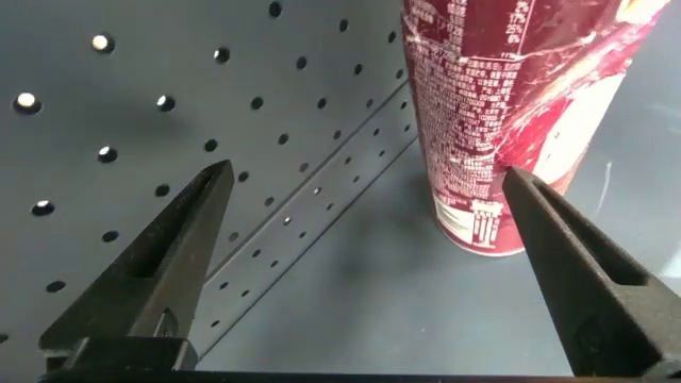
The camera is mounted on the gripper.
Tell me which of the spot at pixel [578, 194] and the spot at pixel [226, 154] is more distant from the lens.
[A] the spot at pixel [578, 194] [B] the spot at pixel [226, 154]
=> A
how far apart the spot at pixel [453, 338] and the spot at pixel [384, 329]
[A] 0.06 m [B] 0.04 m
=> B
How far is the spot at pixel [384, 329] from where the picture was taken?
[A] 1.76 m [B] 0.84 m [C] 0.19 m [D] 0.40 m
=> C
Could you figure out which of the spot at pixel [372, 298] and the spot at pixel [495, 194] is farther away?
[A] the spot at pixel [372, 298] [B] the spot at pixel [495, 194]
=> A
the depth at the spot at pixel [453, 338]?
[A] 0.09 m [B] 0.18 m [C] 0.05 m [D] 0.02 m
=> B
What's the z-distance of the spot at pixel [502, 180] from the camera?
[A] 0.07 m [B] 0.13 m [C] 0.26 m [D] 0.04 m
=> B
The spot at pixel [502, 180] is how far from the spot at pixel [578, 194]?
[A] 0.07 m [B] 0.10 m
=> B
what is distance between the spot at pixel [226, 154] and the spot at pixel [372, 298]
[A] 0.26 m [B] 0.05 m [C] 0.12 m
=> C
